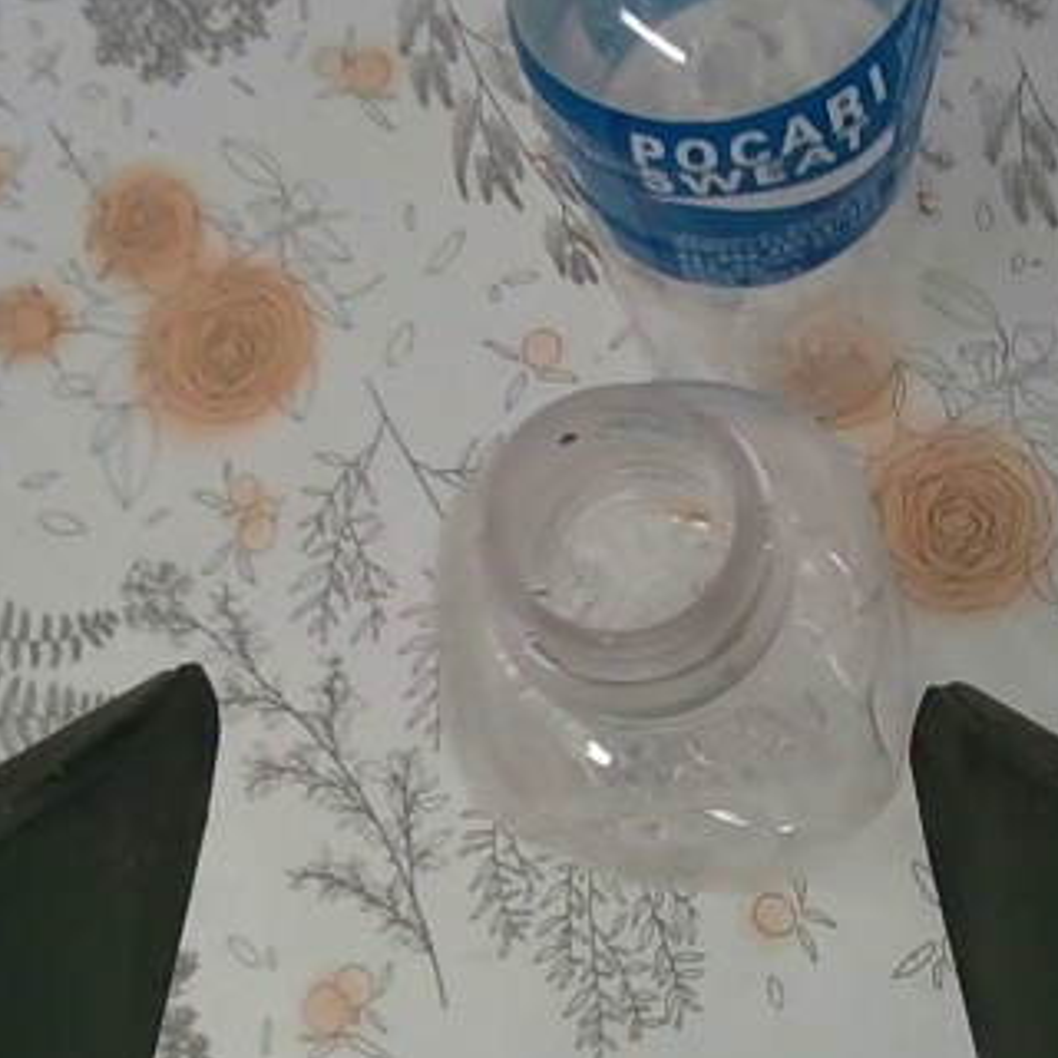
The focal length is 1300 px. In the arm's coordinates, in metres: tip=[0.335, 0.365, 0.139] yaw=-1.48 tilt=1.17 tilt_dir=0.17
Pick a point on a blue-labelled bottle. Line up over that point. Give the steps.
Blue-labelled bottle: at (732, 71)
Spot straight below the gripper: (676, 810)
Error right in the picture ~ 0.021 m
Error up in the picture ~ 0.083 m
Picture right, in the arm's axes = (cos(yaw), sin(yaw)) = (cos(-1.48), sin(-1.48)) = (0.091, -0.996)
Picture up, in the arm's axes = (-sin(yaw), cos(yaw)) = (0.996, 0.091)
Move = error right * picture right + error up * picture up = 0.021 * (0.091, -0.996) + 0.083 * (0.996, 0.091) = (0.085, -0.013) m
Goal = tip + move = (0.335, 0.365) + (0.085, -0.013) = (0.420, 0.352) m
Length of the move = sqrt(0.085**2 + (-0.013)**2) = 0.086 m
Already lined up (within 0.02 m)? 0.086 >= 0.02, so no
